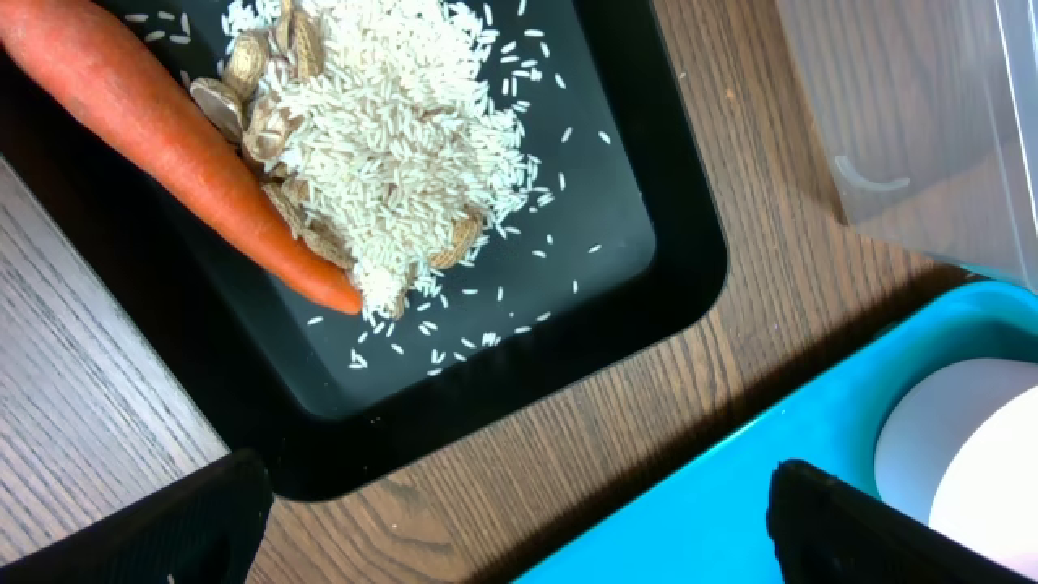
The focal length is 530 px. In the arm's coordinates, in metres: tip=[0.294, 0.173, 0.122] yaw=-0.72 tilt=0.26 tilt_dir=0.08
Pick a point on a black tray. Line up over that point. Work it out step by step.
Black tray: pixel (336, 422)
Spot straight below the gripper: (464, 293)
Offset right in the picture: about -0.055 m
Offset up in the picture: about -0.055 m
Picture right, in the arm's axes = (cos(yaw), sin(yaw)) = (cos(-0.72), sin(-0.72)) = (0.752, -0.659)
Picture up, in the arm's axes = (-sin(yaw), cos(yaw)) = (0.659, 0.752)
Move = offset right * picture right + offset up * picture up = -0.055 * (0.752, -0.659) + (-0.055) * (0.659, 0.752) = (-0.078, -0.005) m
Target = tip + move = (0.294, 0.173) + (-0.078, -0.005) = (0.216, 0.168) m
Distance to move = sqrt((-0.078)^2 + (-0.005)^2) = 0.078 m
Already lined up (within 0.02 m)? 0.078 >= 0.02, so no
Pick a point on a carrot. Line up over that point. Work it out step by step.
Carrot: pixel (67, 41)
Spot straight below the gripper: (464, 293)
Offset right in the picture: about -0.111 m
Offset up in the picture: about 0.085 m
Picture right, in the arm's axes = (cos(yaw), sin(yaw)) = (cos(-0.72), sin(-0.72)) = (0.752, -0.659)
Picture up, in the arm's axes = (-sin(yaw), cos(yaw)) = (0.659, 0.752)
Move = offset right * picture right + offset up * picture up = -0.111 * (0.752, -0.659) + 0.085 * (0.659, 0.752) = (-0.027, 0.137) m
Target = tip + move = (0.294, 0.173) + (-0.027, 0.137) = (0.267, 0.310) m
Distance to move = sqrt((-0.027)^2 + 0.137^2) = 0.140 m
Already lined up (within 0.02 m)? 0.140 >= 0.02, so no
